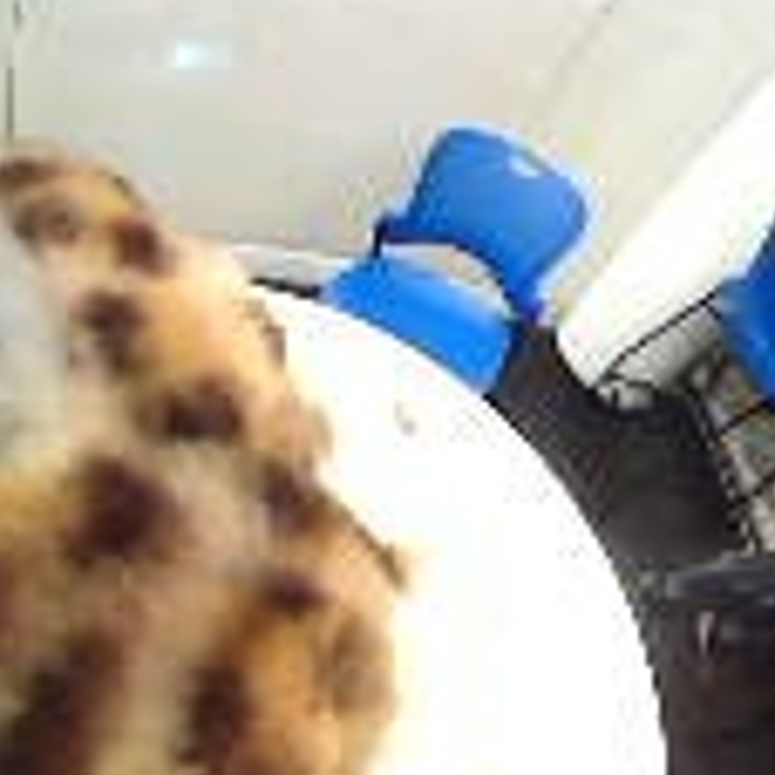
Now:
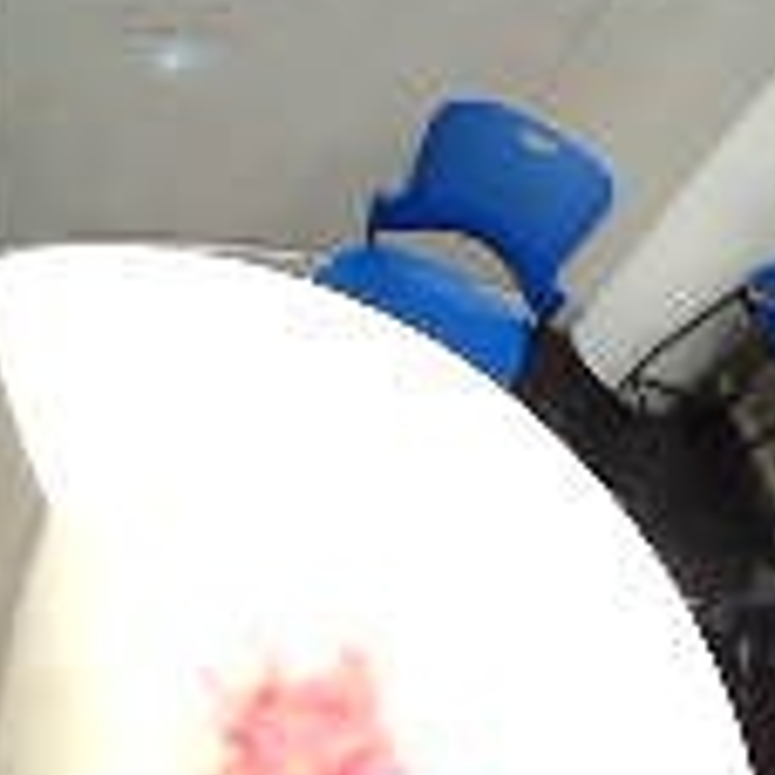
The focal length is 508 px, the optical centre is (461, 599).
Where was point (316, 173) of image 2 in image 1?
[323, 182]
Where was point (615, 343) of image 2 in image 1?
[591, 344]
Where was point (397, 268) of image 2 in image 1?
[398, 277]
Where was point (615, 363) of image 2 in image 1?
[590, 362]
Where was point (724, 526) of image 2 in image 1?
[687, 509]
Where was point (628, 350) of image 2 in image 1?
[603, 350]
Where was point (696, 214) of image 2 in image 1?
[669, 225]
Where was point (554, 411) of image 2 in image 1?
[531, 404]
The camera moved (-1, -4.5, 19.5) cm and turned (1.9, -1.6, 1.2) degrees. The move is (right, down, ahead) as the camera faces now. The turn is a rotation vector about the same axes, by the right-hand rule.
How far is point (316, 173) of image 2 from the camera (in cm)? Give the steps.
In image 1: (323, 182)
Lens distortion: too large to triangulate
Estimated depth ≈ 116.0 cm
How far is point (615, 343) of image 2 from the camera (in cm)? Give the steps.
In image 1: (591, 344)
Lens distortion: too large to triangulate
Estimated depth ≈ 177.2 cm
